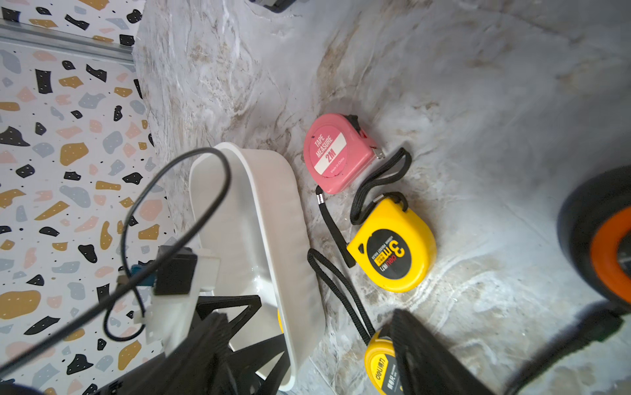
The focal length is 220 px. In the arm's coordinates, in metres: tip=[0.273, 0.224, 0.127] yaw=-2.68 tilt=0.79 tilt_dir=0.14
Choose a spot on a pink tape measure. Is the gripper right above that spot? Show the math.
Pink tape measure: pixel (336, 153)
Going straight down, the gripper lands at: (397, 251)
Gap right in the image ≈ -0.060 m
Gap up in the image ≈ 0.060 m
Image right, in the arm's axes = (cos(yaw), sin(yaw)) = (cos(-2.68), sin(-2.68)) = (-0.895, -0.445)
Image up, in the arm's axes = (-sin(yaw), cos(yaw)) = (0.445, -0.895)
Move = gap right * image right + gap up * image up = -0.060 * (-0.895, -0.445) + 0.060 * (0.445, -0.895) = (0.080, -0.027) m
Target = tip + move = (0.273, 0.224) + (0.080, -0.027) = (0.353, 0.197) m
Distance to move = sqrt(0.080^2 + (-0.027)^2) = 0.084 m
Lined up (within 0.02 m)? 0.084 >= 0.02, so no
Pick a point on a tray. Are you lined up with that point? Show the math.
Tray: pixel (273, 212)
Going straight down, the gripper lands at: (397, 251)
Gap right in the image ≈ -0.106 m
Gap up in the image ≈ 0.009 m
Image right, in the arm's axes = (cos(yaw), sin(yaw)) = (cos(-2.68), sin(-2.68)) = (-0.895, -0.445)
Image up, in the arm's axes = (-sin(yaw), cos(yaw)) = (0.445, -0.895)
Move = gap right * image right + gap up * image up = -0.106 * (-0.895, -0.445) + 0.009 * (0.445, -0.895) = (0.099, 0.039) m
Target = tip + move = (0.273, 0.224) + (0.099, 0.039) = (0.372, 0.263) m
Distance to move = sqrt(0.099^2 + 0.039^2) = 0.106 m
Lined up (within 0.02 m)? 0.106 >= 0.02, so no
